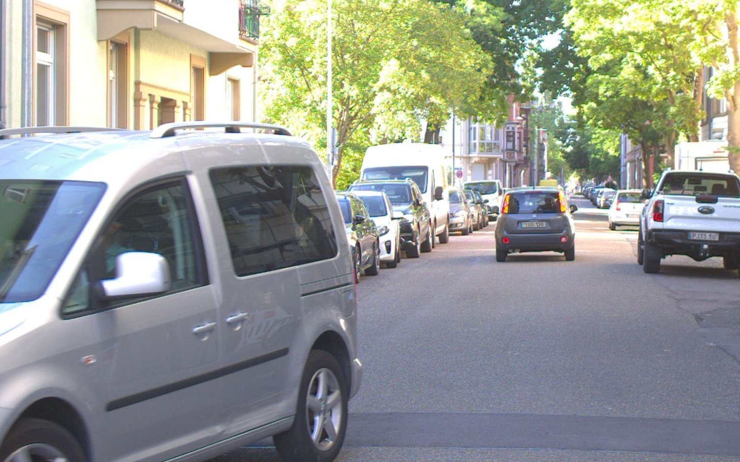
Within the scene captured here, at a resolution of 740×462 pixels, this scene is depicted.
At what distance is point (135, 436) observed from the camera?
7.19 meters

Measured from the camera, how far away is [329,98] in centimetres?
6182

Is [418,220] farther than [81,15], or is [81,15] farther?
[418,220]

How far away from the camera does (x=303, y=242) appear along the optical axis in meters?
8.96

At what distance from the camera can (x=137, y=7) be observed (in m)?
28.1

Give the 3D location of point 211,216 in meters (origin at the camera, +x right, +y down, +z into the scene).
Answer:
(-0.76, -0.07, 8.22)

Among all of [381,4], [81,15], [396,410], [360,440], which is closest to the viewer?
[360,440]

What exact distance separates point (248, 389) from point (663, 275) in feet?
71.1

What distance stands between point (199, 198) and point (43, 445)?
198 cm

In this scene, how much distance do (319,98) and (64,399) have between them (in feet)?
185

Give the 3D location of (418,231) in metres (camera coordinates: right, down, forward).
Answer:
(1.04, 0.02, 36.70)

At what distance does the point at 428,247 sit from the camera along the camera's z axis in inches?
1456

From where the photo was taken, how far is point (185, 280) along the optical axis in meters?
7.32

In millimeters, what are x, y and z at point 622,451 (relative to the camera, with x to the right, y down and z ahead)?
(1460, 1268, 9906)

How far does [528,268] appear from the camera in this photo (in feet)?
102

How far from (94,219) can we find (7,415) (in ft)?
8.88

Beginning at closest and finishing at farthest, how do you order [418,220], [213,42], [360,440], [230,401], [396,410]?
[230,401] < [360,440] < [396,410] < [213,42] < [418,220]

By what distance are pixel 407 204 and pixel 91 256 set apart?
27547 mm

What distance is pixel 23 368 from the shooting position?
652cm

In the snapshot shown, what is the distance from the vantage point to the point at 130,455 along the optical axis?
7.16m

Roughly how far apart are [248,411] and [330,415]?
97cm

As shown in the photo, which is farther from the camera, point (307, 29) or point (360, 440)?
point (307, 29)

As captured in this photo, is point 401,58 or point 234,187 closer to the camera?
point 234,187
